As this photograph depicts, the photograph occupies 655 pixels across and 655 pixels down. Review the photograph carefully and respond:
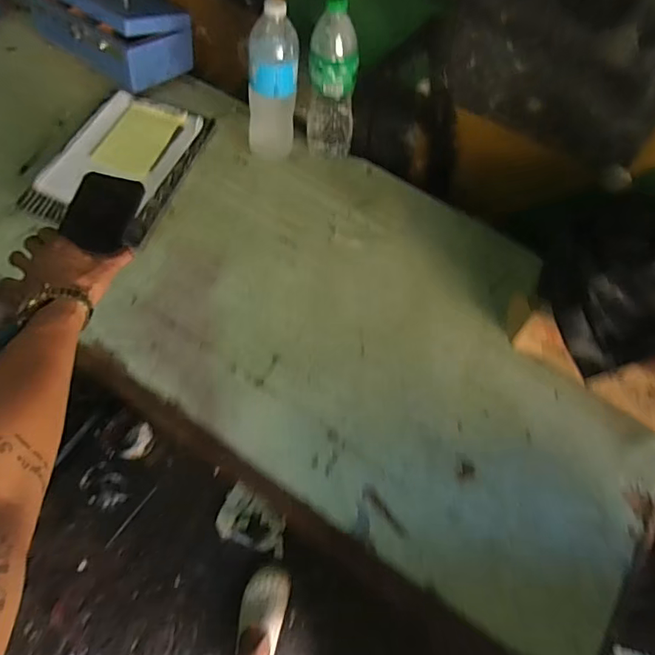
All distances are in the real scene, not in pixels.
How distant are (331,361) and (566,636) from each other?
1.520 feet

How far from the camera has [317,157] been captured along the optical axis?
88.7 cm

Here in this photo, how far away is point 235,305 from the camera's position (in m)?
0.751

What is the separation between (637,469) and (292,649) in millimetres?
953

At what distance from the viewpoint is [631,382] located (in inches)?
25.70

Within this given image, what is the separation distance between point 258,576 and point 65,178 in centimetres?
103.2

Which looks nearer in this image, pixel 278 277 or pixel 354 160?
pixel 278 277

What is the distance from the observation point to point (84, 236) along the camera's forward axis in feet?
1.932

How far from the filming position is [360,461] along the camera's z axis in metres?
0.670

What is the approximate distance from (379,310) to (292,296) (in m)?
0.141

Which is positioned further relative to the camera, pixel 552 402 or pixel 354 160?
pixel 354 160

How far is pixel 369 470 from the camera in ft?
2.186

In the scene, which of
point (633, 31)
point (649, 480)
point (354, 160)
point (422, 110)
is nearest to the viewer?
point (633, 31)

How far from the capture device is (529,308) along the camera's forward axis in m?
0.680

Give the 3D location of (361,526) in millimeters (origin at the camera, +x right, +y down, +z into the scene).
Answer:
(46, 268, 645)

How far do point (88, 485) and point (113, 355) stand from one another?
76.3cm

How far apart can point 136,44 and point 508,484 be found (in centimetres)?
94.8

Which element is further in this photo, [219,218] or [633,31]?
[219,218]

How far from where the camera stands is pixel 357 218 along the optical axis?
0.826m

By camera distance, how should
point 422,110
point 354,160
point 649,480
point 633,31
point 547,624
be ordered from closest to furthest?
point 633,31
point 547,624
point 649,480
point 422,110
point 354,160

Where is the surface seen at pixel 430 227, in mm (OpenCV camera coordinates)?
(181, -175, 832)

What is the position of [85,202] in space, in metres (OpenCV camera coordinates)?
(-0.305, -0.158, 0.599)

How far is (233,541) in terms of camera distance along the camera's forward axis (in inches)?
50.61
